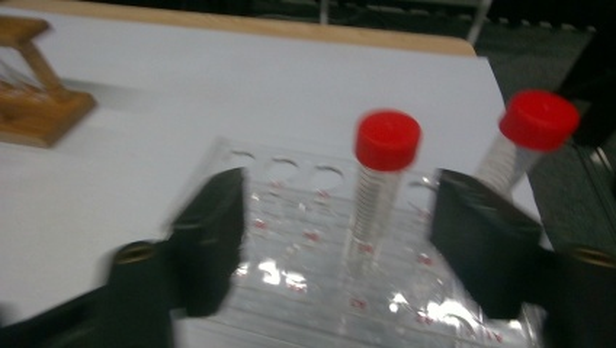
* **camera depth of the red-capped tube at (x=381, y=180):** 10.5cm.
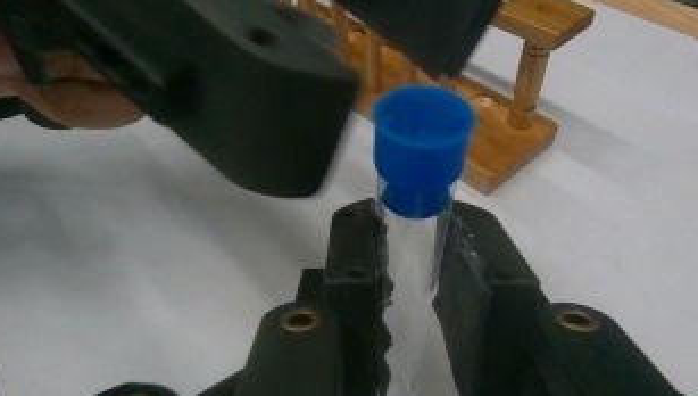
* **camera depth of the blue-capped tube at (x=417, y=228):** 7.4cm.
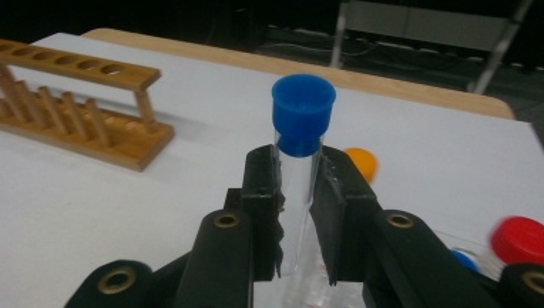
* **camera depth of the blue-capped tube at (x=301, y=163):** 7.5cm.
